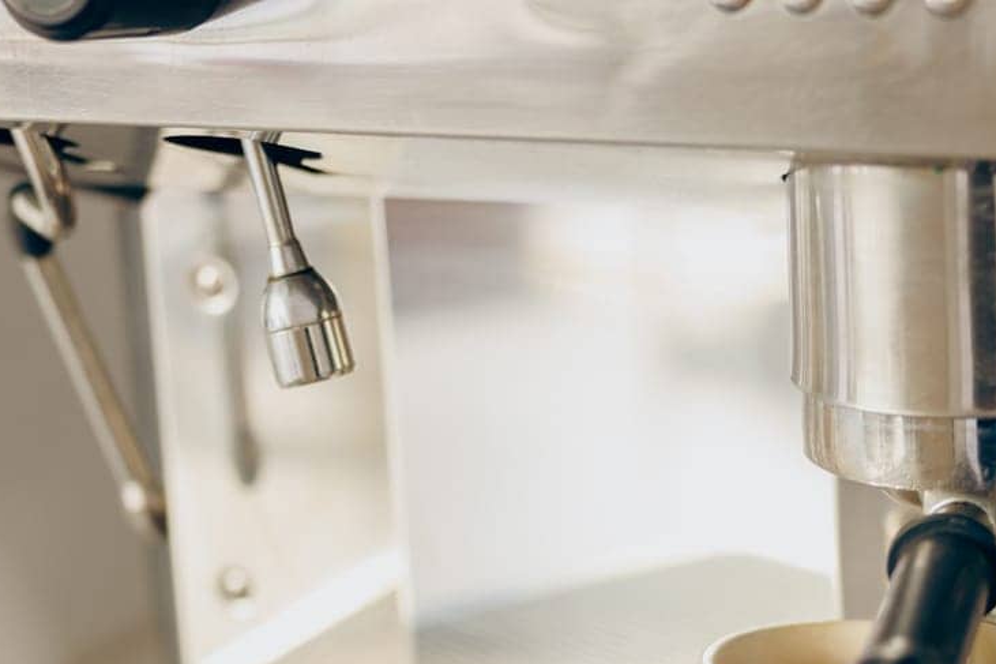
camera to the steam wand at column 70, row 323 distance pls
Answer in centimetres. 95.1
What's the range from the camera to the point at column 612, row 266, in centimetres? 96.0
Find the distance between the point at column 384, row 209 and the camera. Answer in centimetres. 98.5
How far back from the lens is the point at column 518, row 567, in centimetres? 100.7
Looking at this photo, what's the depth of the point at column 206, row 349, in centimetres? 103.3
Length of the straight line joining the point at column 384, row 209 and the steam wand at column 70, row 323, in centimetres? 10.0
